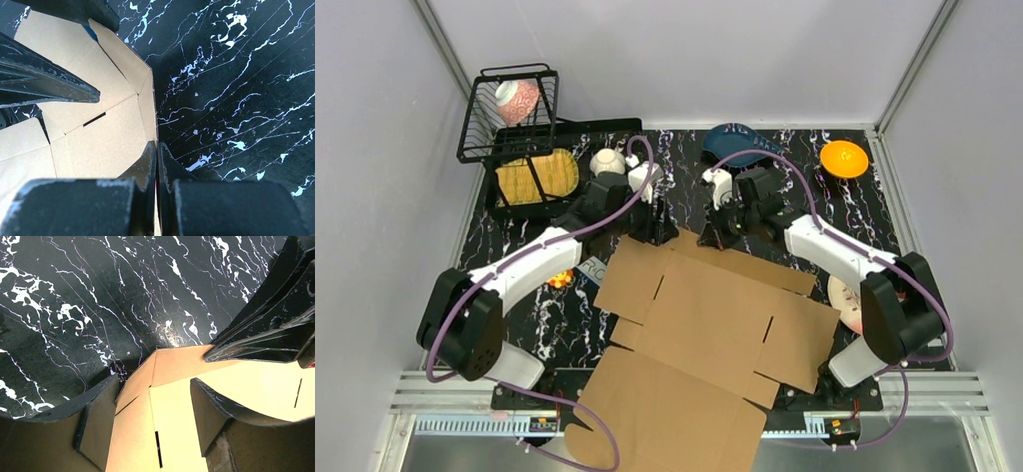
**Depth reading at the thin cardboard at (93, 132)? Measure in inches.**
11 inches

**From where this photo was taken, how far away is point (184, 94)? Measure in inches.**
10 inches

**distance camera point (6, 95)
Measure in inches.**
4 inches

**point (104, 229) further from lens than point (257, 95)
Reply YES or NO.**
NO

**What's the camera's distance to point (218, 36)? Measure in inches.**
9 inches

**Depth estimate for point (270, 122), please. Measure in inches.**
9 inches

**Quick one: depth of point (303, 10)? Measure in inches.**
8 inches

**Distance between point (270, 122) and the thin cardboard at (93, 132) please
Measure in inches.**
9 inches

